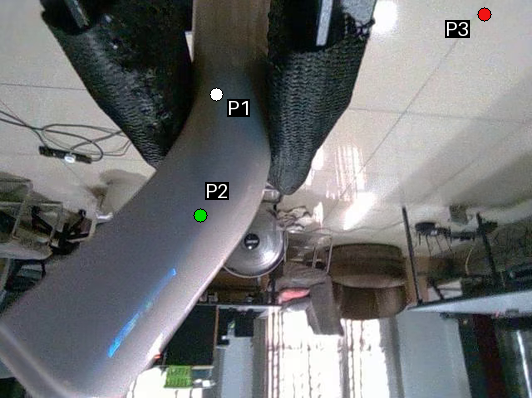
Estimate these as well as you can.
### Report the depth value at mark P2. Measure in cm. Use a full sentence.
Seen from the camera, mark P2 lies at a depth of 6.3 centimeters.

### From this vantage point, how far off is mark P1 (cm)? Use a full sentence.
The camera is separated from mark P1 by 7.2 centimeters.

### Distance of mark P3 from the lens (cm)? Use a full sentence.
From where the picture was taken, mark P3 is about 89.9 centimeters away.

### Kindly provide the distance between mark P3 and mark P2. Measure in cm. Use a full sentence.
The distance of mark P3 from mark P2 is about 114.6 centimeters.

